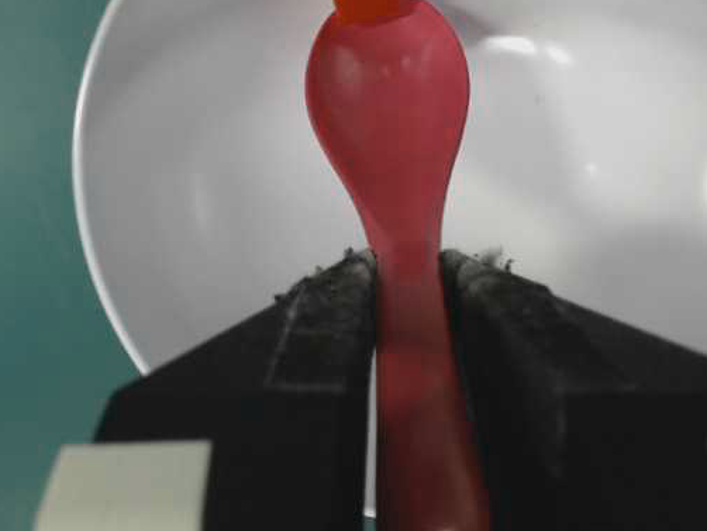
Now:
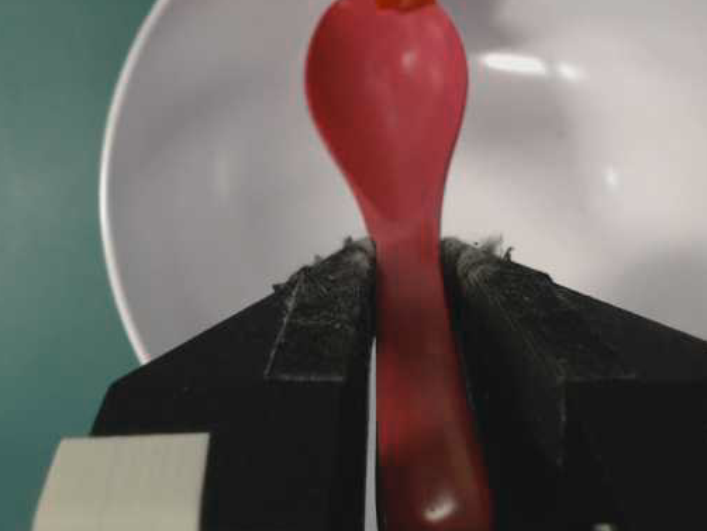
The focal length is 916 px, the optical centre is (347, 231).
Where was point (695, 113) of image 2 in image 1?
[676, 89]
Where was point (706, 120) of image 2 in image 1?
[687, 97]
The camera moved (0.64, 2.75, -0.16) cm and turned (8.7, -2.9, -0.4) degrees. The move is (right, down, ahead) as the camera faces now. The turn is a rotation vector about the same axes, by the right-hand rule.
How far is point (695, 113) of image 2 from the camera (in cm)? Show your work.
Same point in image 1: (676, 89)
Lens distortion: small
With the camera's turn undone = (676, 89) rotated by (-8.7, 2.9, 0.4) degrees = (726, 230)
Disparity in y = 230 - 113 = 117 px
Pixels from centre = 230 - 231 = -1 px
Depth = (focal length × move down - pixels from centre × move ahead) / disparity = (916 × 2.75 - (-1) × (-0.16)) / 117 = (2519 - 0.16) / 117 = 2518.84 / 117 = 21.5 cm
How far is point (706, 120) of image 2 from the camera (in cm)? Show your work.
Same point in image 1: (687, 97)
Lens distortion: small
With the camera's turn undone = (687, 97) rotated by (-8.7, 2.9, 0.4) degrees = (737, 238)
Disparity in y = 238 - 120 = 118 px
Pixels from centre = 238 - 231 = 7 px
Depth = (focal length × move down - pixels from centre × move ahead) / disparity = (916 × 2.75 - 7 × (-0.16)) / 118 = (2519 - (-1.12)) / 118 = 2520.12 / 118 = 21.4 cm
